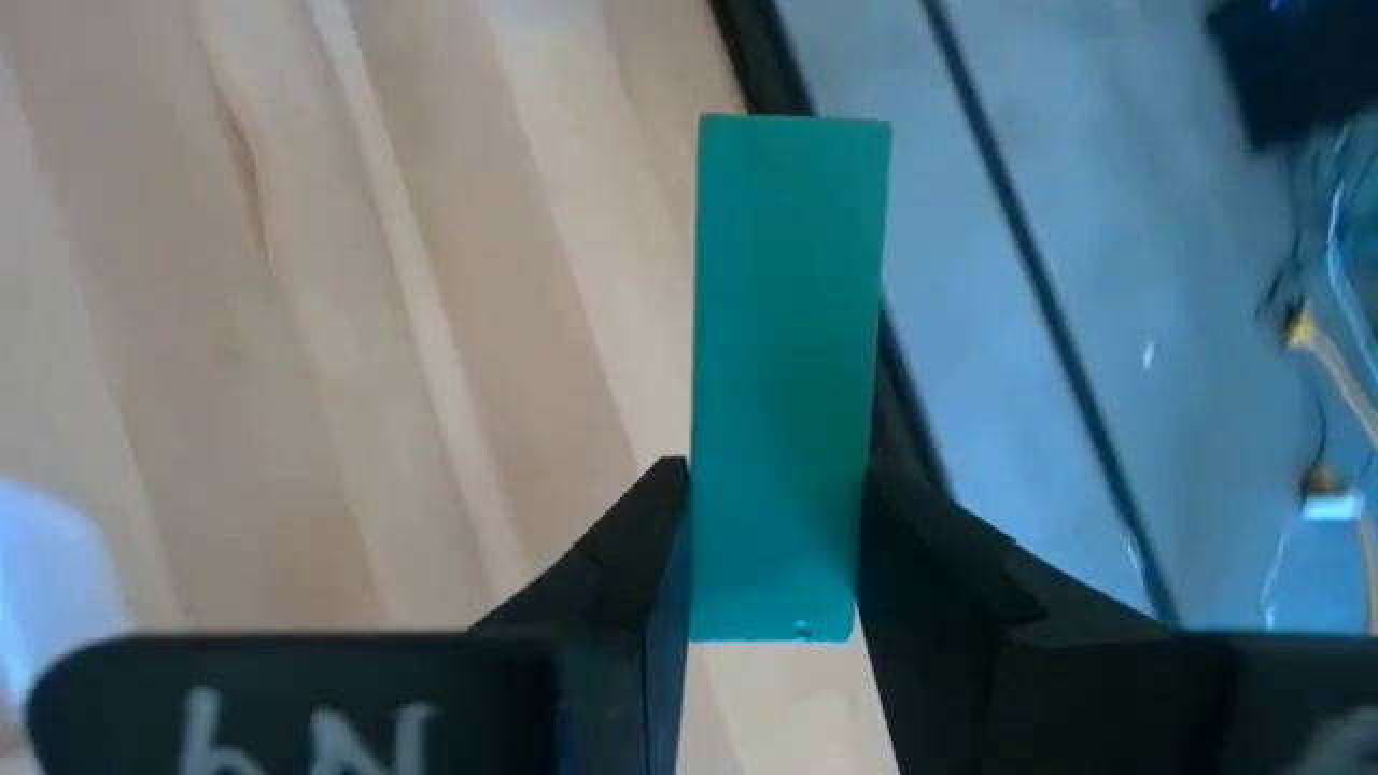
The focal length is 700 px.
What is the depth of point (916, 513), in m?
0.084
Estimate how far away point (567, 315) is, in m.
0.255
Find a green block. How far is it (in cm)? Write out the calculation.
Pixel: (786, 377)
Edges: (779, 643), (795, 118)
Apparent size = sqrt((795 - 779)**2 + (643 - 118)**2) = 525 px
Physical size ~ 7.2 cm
Depth = focal length * physical size / apparent size = 700 * 7.2 / 525 = 9.6 cm
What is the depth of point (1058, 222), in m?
1.609
